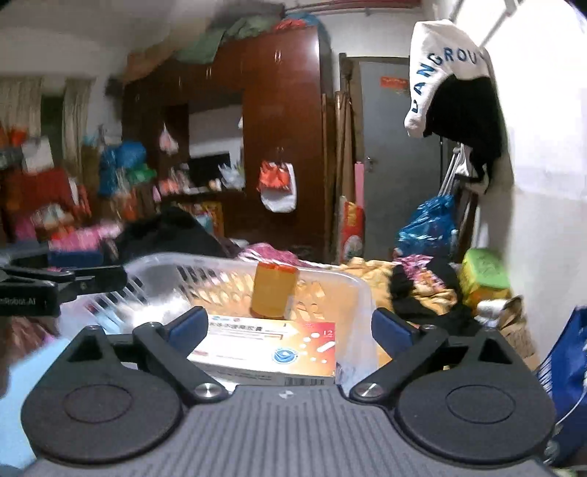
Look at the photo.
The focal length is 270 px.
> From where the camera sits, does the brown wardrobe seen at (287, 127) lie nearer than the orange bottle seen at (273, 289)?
No.
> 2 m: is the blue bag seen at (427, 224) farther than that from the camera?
No.
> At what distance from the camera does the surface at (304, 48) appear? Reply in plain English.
2.00 m, roughly.
